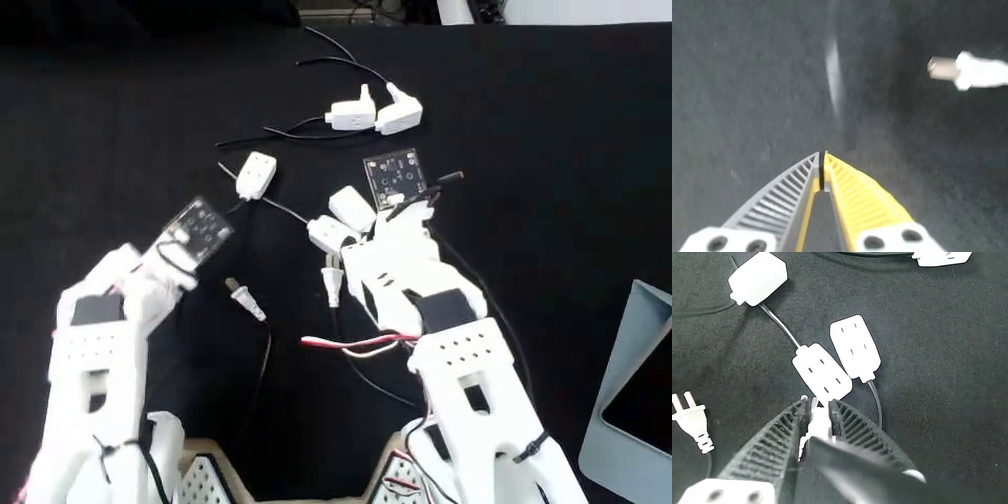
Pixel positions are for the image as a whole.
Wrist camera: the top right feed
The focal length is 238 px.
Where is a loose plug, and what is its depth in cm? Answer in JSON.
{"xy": [971, 71], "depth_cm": 12.9}
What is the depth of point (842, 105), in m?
0.168
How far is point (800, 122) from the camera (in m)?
0.182
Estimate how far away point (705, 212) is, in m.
0.230
